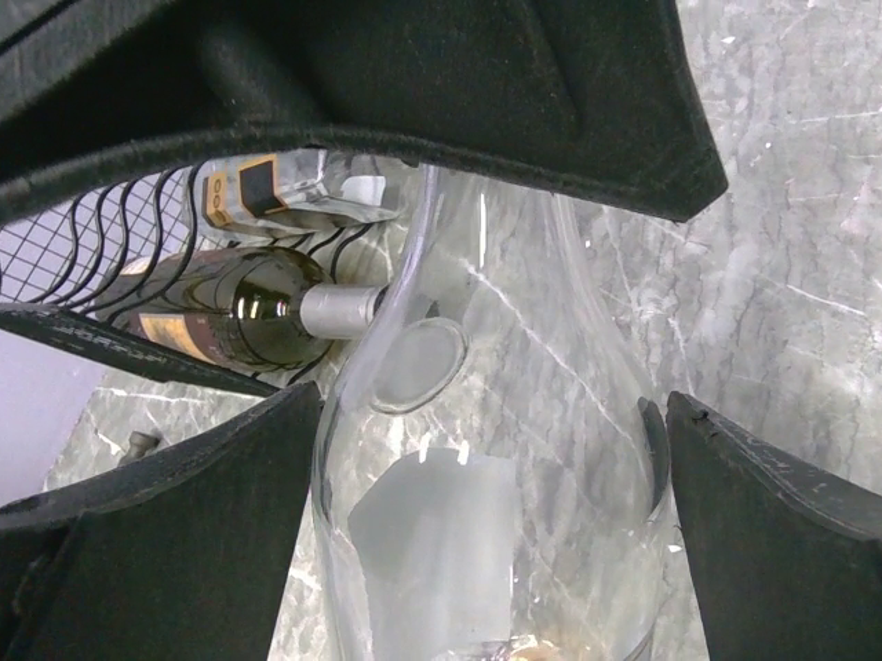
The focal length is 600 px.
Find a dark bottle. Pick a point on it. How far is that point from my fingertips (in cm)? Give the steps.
Where the fingertips would meet: pixel (496, 404), depth: about 14.9 cm
Dark bottle: pixel (248, 313), depth: about 32.3 cm
Ahead = object depth - fingertip depth = 32.3 - 14.9 = 17.4 cm
Right of the fingertips: about -14.2 cm
Down from the fingertips: about -2.9 cm
Total distance = sqrt(ahead^2 + right^2 + down^2) = sqrt(17.4^2 + (-14.2)^2 + (-2.9)^2) = 22.6 cm
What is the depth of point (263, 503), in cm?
10.9
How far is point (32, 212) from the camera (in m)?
0.071
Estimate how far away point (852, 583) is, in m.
0.065
